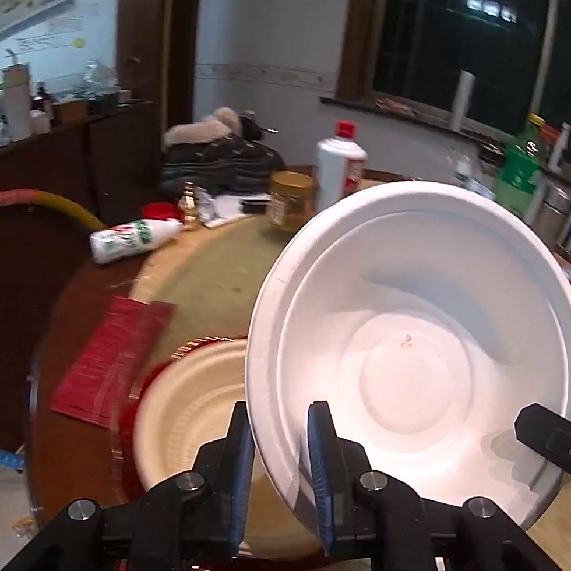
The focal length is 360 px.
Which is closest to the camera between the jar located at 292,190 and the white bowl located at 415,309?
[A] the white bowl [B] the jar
[A]
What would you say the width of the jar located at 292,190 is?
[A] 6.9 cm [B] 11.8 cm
[A]
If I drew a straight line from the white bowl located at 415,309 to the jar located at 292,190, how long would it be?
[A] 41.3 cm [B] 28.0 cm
[A]
